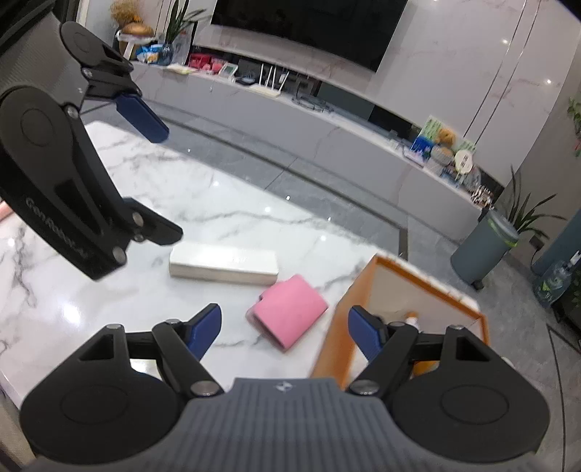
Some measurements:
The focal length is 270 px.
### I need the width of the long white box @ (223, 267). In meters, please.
0.051 m

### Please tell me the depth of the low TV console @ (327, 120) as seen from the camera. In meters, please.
1.437 m

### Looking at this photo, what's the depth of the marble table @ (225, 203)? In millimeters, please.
498 mm

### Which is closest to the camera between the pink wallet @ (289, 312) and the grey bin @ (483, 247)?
the pink wallet

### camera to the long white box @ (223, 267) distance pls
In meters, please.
0.360 m

